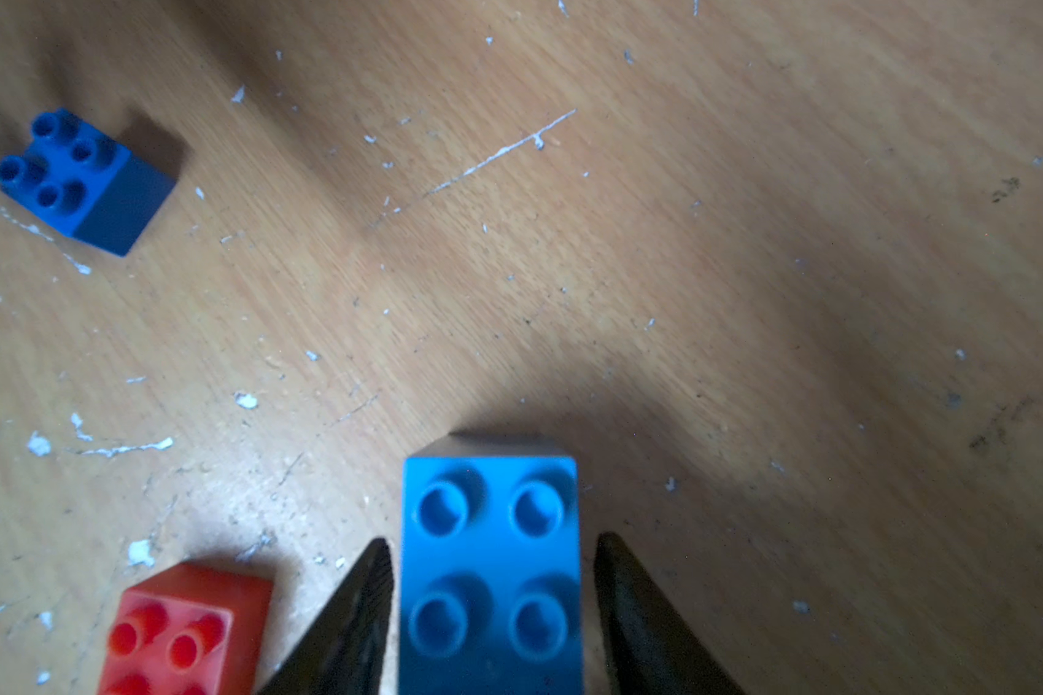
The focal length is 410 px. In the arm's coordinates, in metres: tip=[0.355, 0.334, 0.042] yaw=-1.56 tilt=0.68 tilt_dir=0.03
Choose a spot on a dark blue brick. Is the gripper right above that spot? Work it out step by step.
Dark blue brick: pixel (77, 177)
Where the gripper would land: (485, 559)
Offset right in the image ≈ -0.131 m
Offset up in the image ≈ 0.098 m
Image right, in the arm's axes = (cos(yaw), sin(yaw)) = (cos(-1.56), sin(-1.56)) = (0.011, -1.000)
Image up, in the arm's axes = (-sin(yaw), cos(yaw)) = (1.000, 0.011)
Move = offset right · image right + offset up · image up = -0.131 · (0.011, -1.000) + 0.098 · (1.000, 0.011) = (0.097, 0.132) m
Goal = tip + move = (0.355, 0.334) + (0.097, 0.132) = (0.452, 0.466) m
Length of the move = √(0.097² + 0.132²) = 0.164 m
Lined up (within 0.02 m)? 0.164 ≥ 0.02, so no
